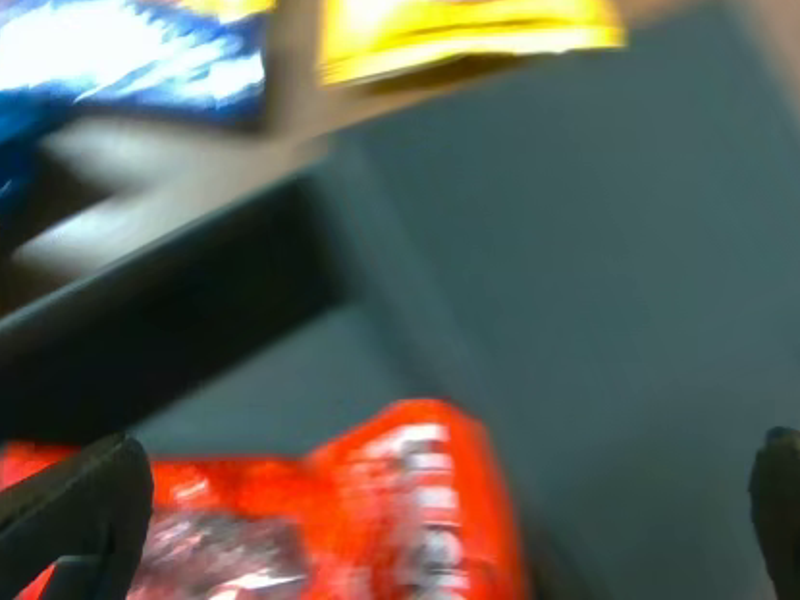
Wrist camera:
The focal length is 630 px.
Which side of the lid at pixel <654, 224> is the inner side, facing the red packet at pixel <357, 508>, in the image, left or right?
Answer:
left
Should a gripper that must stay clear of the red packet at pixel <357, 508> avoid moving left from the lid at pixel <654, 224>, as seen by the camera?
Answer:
yes
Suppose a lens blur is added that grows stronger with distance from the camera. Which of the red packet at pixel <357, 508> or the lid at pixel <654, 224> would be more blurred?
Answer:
the lid
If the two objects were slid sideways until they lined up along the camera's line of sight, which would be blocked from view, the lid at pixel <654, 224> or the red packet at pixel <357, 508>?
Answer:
the lid
